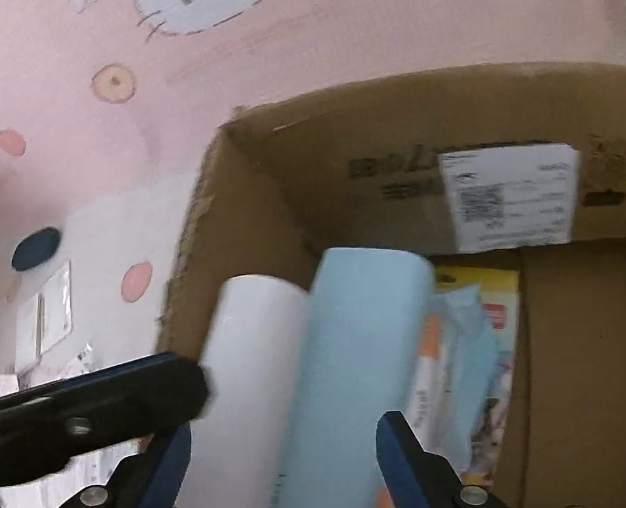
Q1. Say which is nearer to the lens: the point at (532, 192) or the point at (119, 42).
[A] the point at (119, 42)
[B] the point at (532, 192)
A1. B

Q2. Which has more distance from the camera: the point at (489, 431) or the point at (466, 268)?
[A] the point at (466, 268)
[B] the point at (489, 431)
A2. A

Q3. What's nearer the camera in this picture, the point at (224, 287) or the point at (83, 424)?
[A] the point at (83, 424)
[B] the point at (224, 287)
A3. A

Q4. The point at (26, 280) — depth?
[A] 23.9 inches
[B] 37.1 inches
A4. A

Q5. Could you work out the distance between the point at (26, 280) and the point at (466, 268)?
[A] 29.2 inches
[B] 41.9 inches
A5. A

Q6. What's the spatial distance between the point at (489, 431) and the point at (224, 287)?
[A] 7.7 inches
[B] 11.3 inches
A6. A

